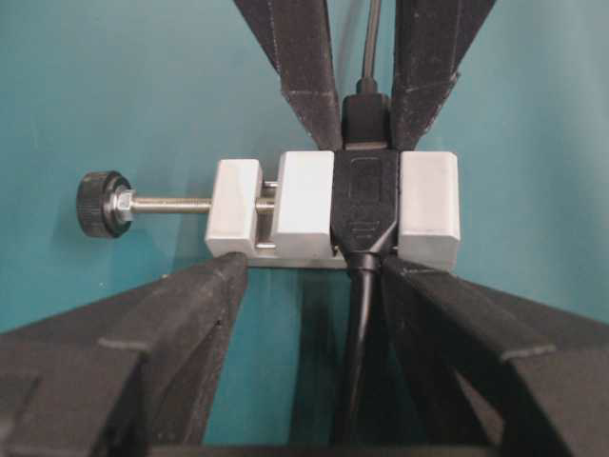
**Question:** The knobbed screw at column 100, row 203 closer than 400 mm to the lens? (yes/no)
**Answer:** yes

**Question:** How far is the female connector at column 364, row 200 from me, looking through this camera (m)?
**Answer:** about 0.157 m

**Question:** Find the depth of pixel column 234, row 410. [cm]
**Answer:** about 15.9 cm

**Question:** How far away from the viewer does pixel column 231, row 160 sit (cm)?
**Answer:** about 17.6 cm

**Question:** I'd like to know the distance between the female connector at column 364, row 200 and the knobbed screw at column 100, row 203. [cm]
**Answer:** about 7.3 cm

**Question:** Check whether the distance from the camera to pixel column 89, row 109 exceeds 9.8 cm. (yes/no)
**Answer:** yes

